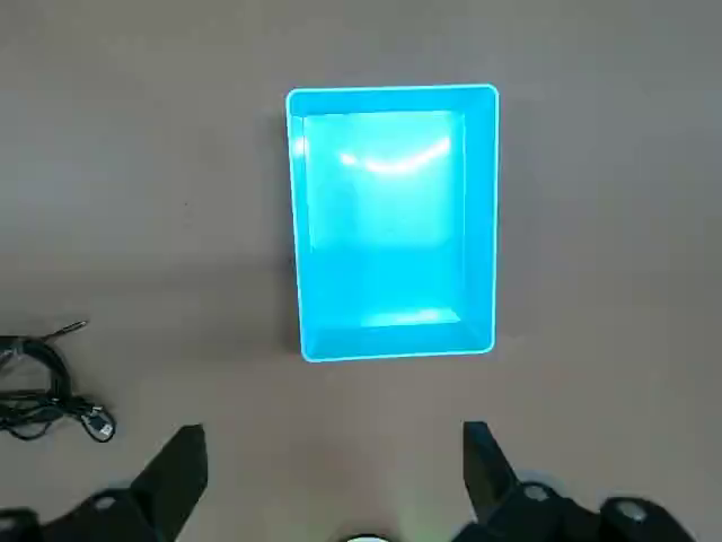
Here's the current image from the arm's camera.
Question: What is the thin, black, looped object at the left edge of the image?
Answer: It appears to be a coiled cable.

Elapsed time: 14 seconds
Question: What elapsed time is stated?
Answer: 14 seconds

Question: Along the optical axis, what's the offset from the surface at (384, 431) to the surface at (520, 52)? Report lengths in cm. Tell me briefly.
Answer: About -9.0 cm.

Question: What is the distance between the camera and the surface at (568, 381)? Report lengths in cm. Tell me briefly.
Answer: It's roughly 67.2 cm from the lens.

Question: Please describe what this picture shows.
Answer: An empty bright blue rectangular container rests on a plain greyish surface, with coiled black cable at the left edge and two dark gripper fingers at the bottom.

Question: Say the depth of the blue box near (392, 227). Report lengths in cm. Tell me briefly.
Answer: Depth: 61.6 cm.

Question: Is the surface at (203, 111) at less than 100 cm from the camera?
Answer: yes

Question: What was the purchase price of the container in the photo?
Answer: The price of the container cannot be determined from the photo.

